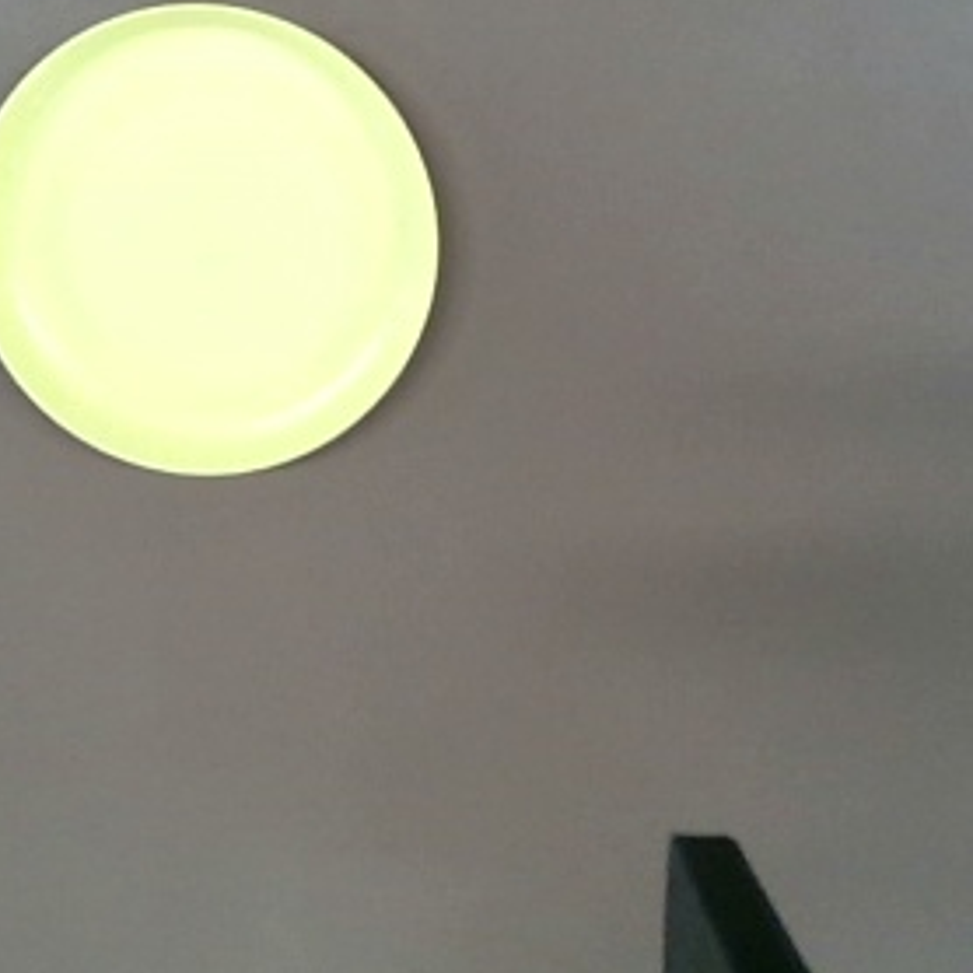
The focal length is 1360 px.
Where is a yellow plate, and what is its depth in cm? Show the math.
Pixel: (204, 246)
Edges: (201, 5), (201, 474)
Apparent size = 474 - 5 = 469 px
True size ≈ 18.5 cm
Distance = focal length × true size / apparent size = 1360 × 18.5 / 469 = 53.6 cm
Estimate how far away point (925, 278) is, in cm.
53.9
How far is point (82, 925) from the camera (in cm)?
60.6
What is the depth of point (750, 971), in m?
0.12
